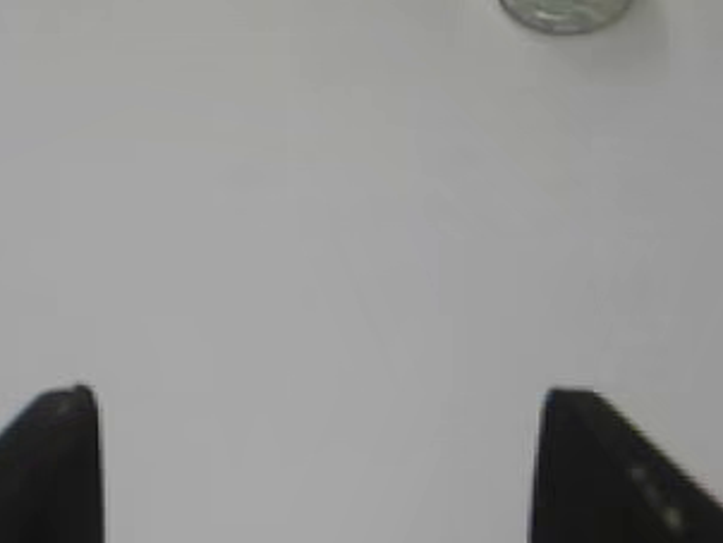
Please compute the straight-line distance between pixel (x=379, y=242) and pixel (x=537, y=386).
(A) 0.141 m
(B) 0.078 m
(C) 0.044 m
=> (B)
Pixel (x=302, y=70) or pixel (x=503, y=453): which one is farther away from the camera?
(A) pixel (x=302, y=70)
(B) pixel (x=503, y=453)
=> (A)
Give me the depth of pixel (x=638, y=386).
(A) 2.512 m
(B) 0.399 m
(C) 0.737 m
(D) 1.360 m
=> (B)
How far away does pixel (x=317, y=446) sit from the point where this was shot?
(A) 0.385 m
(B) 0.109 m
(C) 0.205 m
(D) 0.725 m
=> (A)
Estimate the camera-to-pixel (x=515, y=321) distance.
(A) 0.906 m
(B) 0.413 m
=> (B)
